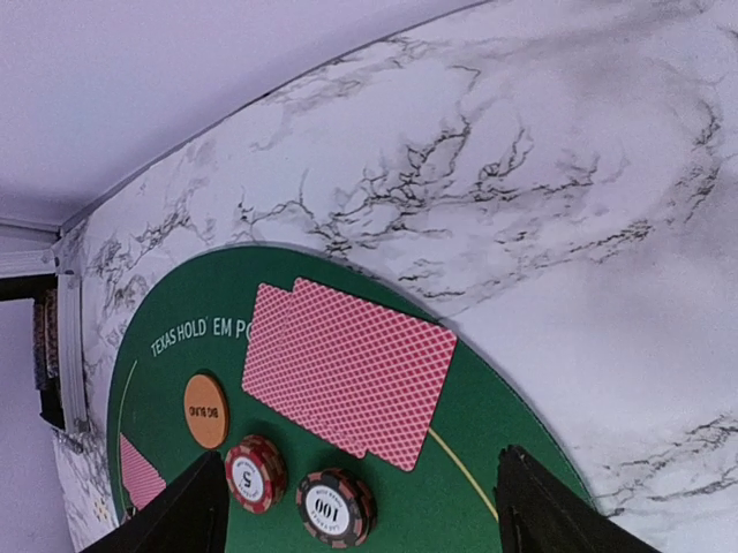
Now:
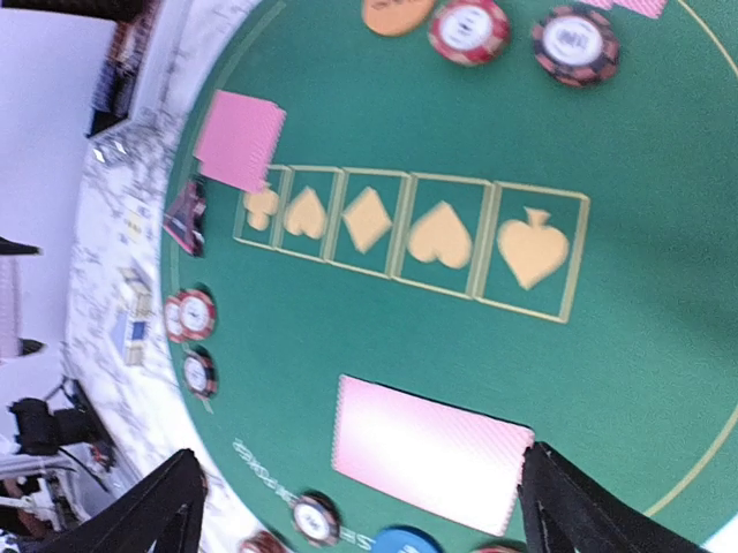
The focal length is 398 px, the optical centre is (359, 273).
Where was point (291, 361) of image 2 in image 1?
out of view
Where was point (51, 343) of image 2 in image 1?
out of view
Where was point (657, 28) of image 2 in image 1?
[414, 482]
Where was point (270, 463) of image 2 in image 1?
out of view
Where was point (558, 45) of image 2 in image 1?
[316, 514]
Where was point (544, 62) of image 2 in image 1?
[309, 529]
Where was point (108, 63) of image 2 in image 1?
[38, 351]
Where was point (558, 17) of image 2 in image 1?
[313, 485]
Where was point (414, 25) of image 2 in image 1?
[218, 445]
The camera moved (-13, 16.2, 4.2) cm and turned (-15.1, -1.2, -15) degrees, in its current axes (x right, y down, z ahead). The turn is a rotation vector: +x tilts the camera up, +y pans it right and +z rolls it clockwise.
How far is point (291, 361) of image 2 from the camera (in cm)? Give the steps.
In image 1: out of view, so can't triangulate
Depth: about 24.6 cm
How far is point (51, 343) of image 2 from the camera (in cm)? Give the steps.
In image 1: out of view, so can't triangulate
Depth: about 62.3 cm
